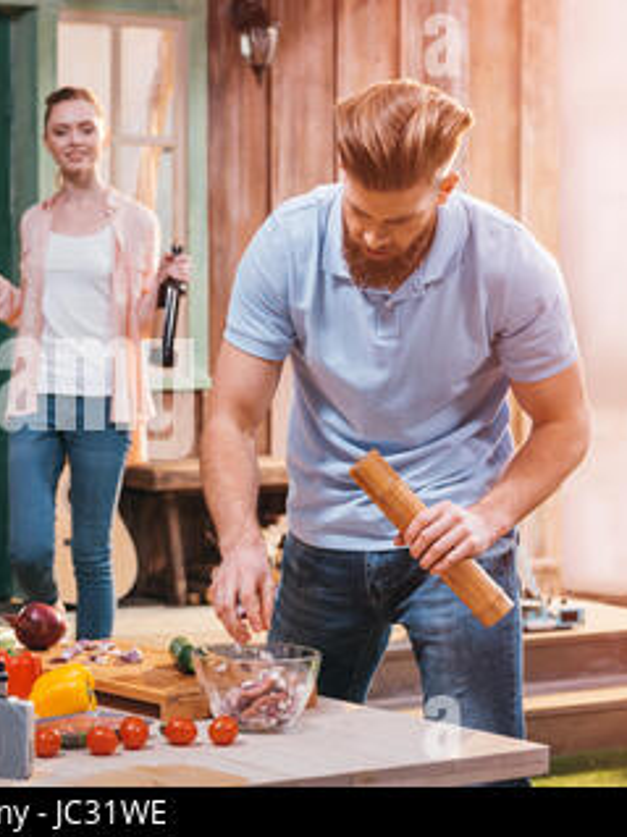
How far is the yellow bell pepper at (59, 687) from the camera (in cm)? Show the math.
Opposite edges: (29, 695), (95, 696)
True span ≈ 8.8 cm
Span in pixels = √((95 - 29)² + (696 - 695)²) = 66 px
Focal length ≈ 1800 px
Distance from the camera = focal length × true span / span in pixels = 1800 × 8.8 / 66 = 240.0 cm
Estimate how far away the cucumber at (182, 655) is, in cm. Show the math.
Opposite edges: (182, 636), (182, 674)
True span ≈ 5.4 cm
Span in pixels = 674 - 636 = 38 px
Distance from the camera = focal length × true span / span in pixels = 1800 × 5.4 / 38 = 255.8 cm
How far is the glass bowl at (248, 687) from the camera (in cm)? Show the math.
Opposite edges: (193, 668), (319, 668)
True span ≈ 16.1 cm
Span in pixels = 319 - 193 = 126 px
Distance from the camera = focal length × true span / span in pixels = 1800 × 16.1 / 126 = 230.0 cm
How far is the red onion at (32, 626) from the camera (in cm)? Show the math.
Opposite edges: (16, 639), (63, 610)
True span ≈ 8.8 cm
Span in pixels = √((63 - 16)² + (639 - 610)²) = 55 px
Distance from the camera = focal length × true span / span in pixels = 1800 × 8.8 / 55 = 288.0 cm
